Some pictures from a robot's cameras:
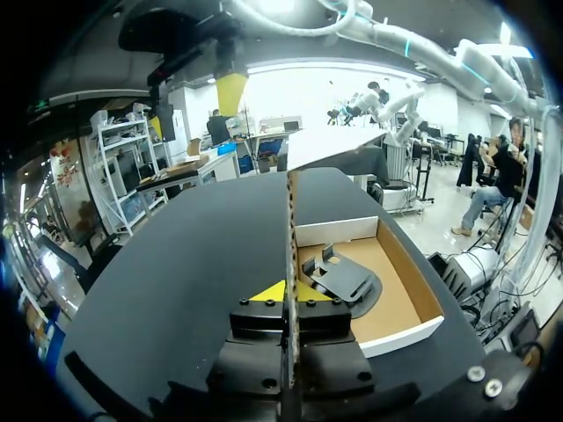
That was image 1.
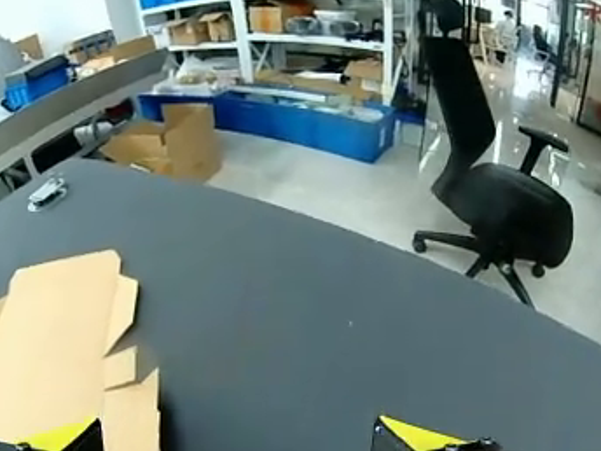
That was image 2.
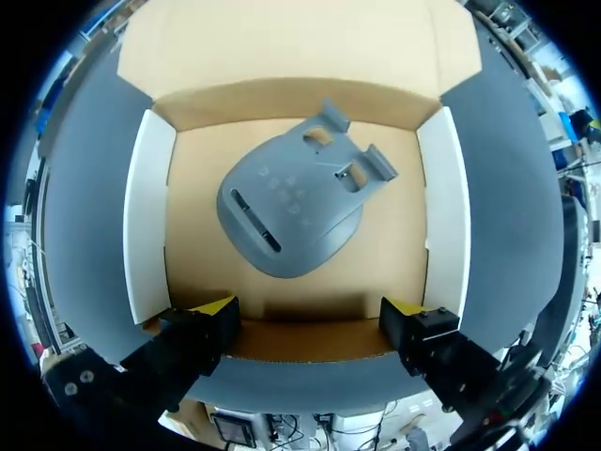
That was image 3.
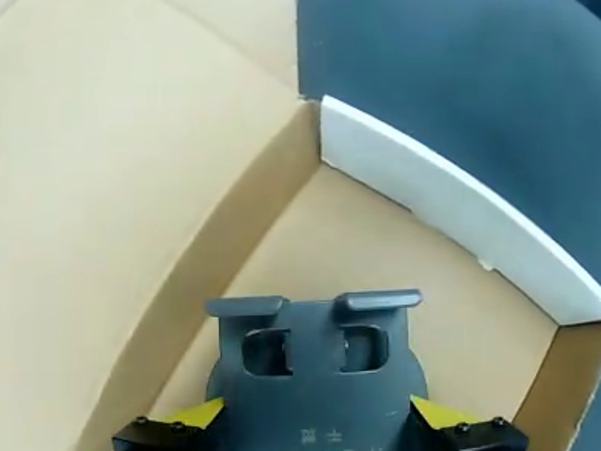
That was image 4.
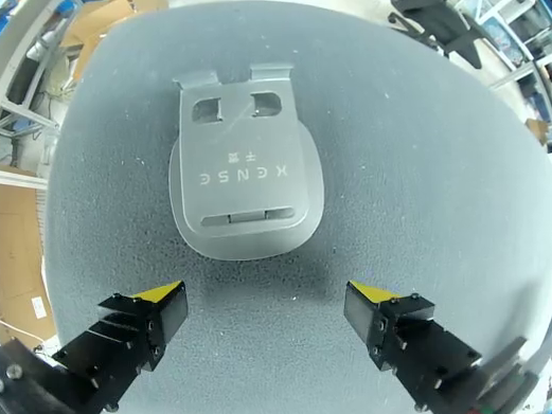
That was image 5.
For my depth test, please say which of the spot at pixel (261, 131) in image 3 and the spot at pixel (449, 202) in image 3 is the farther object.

The spot at pixel (261, 131) in image 3.

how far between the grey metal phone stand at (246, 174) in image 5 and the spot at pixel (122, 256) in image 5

9 centimetres.

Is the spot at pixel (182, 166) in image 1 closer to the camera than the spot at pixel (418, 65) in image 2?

Yes.

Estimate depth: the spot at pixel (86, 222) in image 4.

15 centimetres.

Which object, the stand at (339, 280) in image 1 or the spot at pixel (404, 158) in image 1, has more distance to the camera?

The spot at pixel (404, 158) in image 1.

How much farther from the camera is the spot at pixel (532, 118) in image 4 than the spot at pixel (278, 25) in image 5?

3 centimetres.

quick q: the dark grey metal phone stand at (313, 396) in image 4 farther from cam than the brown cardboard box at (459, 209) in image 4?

No.

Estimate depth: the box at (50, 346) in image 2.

34 centimetres.

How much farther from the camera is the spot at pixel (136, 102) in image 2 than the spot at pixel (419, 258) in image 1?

215 centimetres.

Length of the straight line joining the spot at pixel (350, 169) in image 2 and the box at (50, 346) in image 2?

202 centimetres.

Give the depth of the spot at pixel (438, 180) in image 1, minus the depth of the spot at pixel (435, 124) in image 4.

227 centimetres.

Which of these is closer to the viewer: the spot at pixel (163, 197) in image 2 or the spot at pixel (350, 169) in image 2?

The spot at pixel (163, 197) in image 2.

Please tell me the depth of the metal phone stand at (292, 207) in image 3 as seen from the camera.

11 centimetres.

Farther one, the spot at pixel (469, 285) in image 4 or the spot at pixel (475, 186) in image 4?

The spot at pixel (469, 285) in image 4.

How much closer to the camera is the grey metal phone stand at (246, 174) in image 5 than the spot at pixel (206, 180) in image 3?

3 centimetres.

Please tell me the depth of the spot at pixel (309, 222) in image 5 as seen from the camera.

12 centimetres.

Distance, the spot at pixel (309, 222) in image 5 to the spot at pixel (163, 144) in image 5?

10 centimetres.

